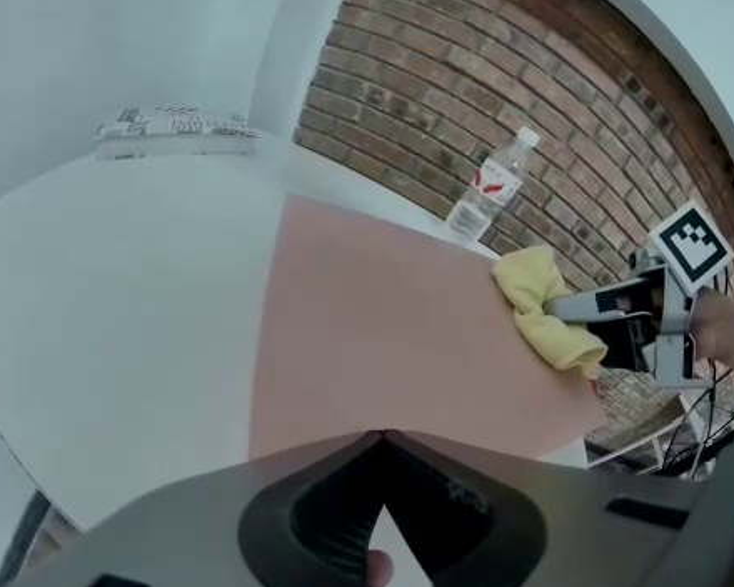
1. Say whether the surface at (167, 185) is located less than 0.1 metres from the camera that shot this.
No
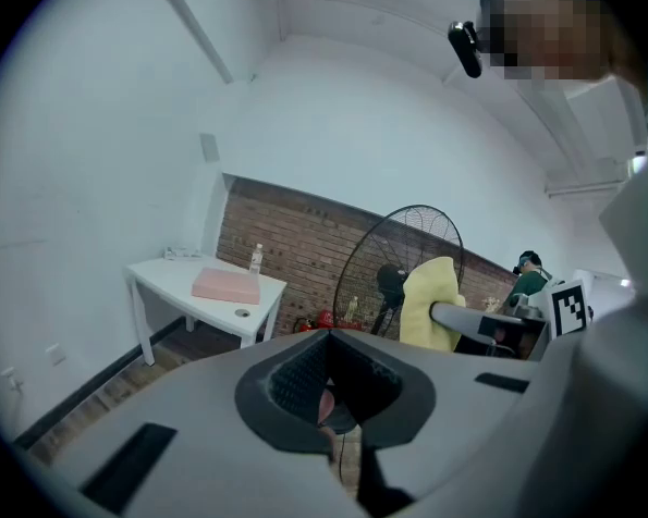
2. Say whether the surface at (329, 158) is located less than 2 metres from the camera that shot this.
Yes
